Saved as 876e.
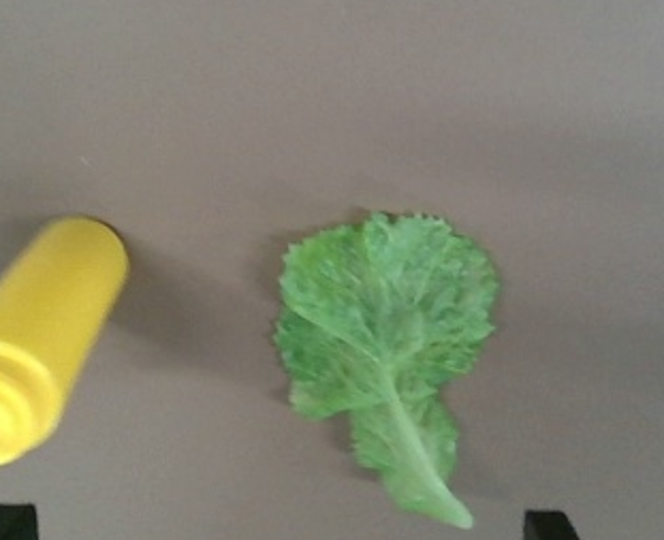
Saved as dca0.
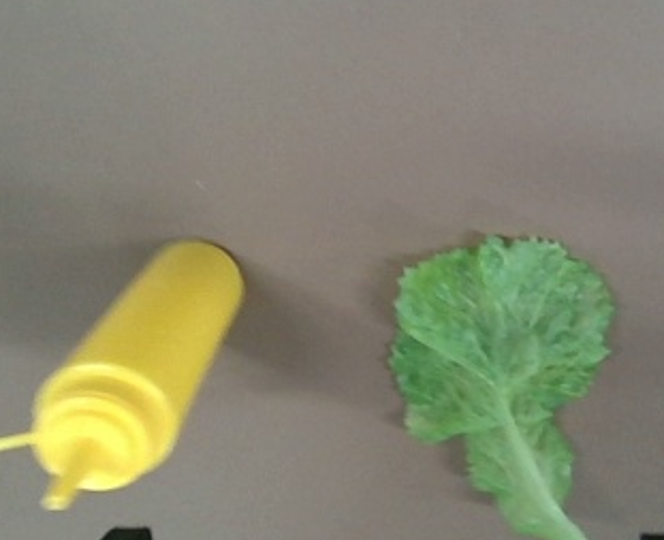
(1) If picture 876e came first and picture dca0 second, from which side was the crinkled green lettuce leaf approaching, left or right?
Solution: left
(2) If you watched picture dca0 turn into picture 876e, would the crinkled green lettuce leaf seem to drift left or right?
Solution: left
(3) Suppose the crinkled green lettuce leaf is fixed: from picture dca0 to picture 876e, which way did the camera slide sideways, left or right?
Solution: right
